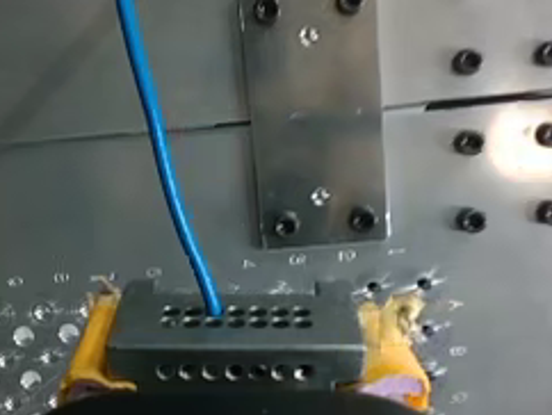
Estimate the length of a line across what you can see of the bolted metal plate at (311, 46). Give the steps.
True span ≈ 4.9 cm
Edge pixels: (252, 124), (379, 117)
Apparent span = √((379 - 252)² + (124 - 117)²) = 127 px
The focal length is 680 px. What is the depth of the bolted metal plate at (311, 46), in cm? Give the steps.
Distance from the camera = focal length × true span / apparent span = 680 × 4.9 / 127 = 26.2 cm
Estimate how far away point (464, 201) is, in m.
0.270
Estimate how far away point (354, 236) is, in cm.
27.1
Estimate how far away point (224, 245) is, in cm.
28.1
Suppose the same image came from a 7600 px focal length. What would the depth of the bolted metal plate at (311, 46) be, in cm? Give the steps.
Distance from the camera = focal length × true span / apparent span = 7600 × 4.9 / 127 = 293.2 cm
